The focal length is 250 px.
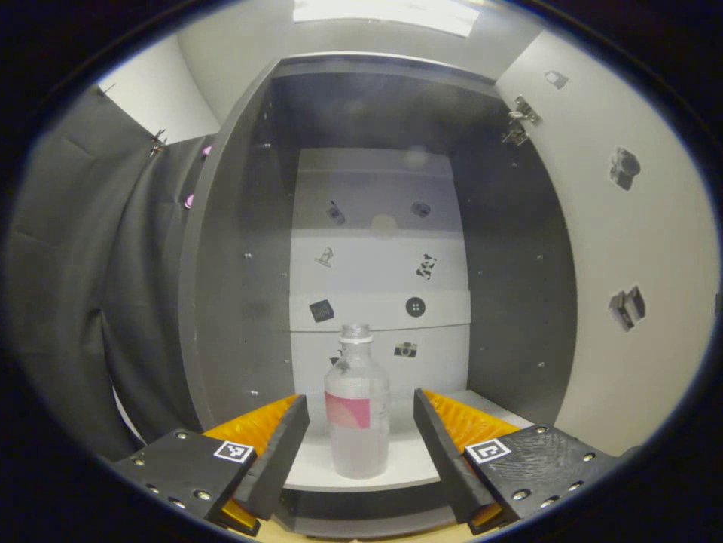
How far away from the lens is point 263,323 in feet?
0.939

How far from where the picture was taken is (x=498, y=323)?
353mm

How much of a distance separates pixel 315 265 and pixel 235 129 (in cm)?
31.7

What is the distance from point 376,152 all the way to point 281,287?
1.368 feet

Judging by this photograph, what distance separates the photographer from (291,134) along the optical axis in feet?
1.311

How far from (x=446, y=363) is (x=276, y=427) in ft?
1.363

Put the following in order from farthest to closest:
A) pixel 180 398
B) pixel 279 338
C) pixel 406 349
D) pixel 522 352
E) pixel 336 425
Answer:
pixel 180 398, pixel 406 349, pixel 279 338, pixel 522 352, pixel 336 425

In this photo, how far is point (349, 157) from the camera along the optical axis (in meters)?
0.510

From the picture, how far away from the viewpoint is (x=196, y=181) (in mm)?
763

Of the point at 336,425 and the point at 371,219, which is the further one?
the point at 371,219

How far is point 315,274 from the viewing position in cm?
44.9

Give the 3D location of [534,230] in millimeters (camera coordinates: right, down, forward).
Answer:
(239, -65, 266)

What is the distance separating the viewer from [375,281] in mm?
454

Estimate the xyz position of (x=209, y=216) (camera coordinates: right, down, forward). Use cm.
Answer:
(-12.2, -5.1, 16.2)

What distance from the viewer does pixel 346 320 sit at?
43.4cm

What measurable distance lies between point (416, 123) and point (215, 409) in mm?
576

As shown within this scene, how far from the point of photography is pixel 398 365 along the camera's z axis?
1.393 feet

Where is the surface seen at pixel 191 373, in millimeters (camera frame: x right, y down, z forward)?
(-124, 84, 128)

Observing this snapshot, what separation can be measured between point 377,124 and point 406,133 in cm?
7.1

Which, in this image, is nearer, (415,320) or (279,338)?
(279,338)

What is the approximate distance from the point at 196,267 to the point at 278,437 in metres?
0.139

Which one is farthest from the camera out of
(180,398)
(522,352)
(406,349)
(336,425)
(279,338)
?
(180,398)

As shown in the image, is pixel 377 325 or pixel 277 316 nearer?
pixel 277 316
